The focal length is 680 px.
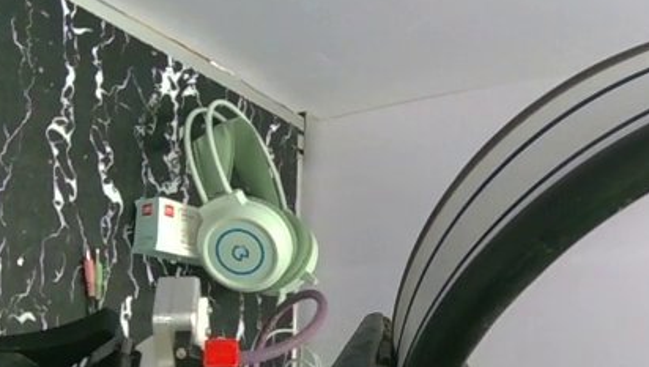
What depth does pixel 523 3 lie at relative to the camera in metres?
0.74

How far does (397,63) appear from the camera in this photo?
890 millimetres

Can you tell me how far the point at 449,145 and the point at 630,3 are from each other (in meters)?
0.31

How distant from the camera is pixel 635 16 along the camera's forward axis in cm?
75.1

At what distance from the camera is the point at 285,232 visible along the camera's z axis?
2.403ft

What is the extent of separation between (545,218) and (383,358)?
0.132 feet

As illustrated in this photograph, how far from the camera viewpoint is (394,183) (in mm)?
978

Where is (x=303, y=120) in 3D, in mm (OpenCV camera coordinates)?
(-28, -93, 1050)

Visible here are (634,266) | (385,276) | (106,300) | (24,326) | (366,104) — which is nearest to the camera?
(24,326)

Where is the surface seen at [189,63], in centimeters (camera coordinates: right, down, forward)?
(-15.3, -13.8, 83.8)

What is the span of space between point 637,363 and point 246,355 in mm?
468

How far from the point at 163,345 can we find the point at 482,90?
669mm

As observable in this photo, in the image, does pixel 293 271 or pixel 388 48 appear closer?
pixel 293 271

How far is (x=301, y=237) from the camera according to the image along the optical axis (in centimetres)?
79.5

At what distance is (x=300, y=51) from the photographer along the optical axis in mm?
859

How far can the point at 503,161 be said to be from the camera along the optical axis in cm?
10.3

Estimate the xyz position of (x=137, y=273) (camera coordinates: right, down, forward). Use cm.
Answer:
(-18.8, 9.3, 72.2)

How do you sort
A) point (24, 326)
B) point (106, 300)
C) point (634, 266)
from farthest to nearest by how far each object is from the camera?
point (634, 266) → point (106, 300) → point (24, 326)

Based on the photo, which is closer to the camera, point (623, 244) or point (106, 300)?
point (106, 300)

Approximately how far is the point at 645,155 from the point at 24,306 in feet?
2.02

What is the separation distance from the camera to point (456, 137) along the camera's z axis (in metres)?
0.94

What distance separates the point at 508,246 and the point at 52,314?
618mm

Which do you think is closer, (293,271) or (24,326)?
(24,326)
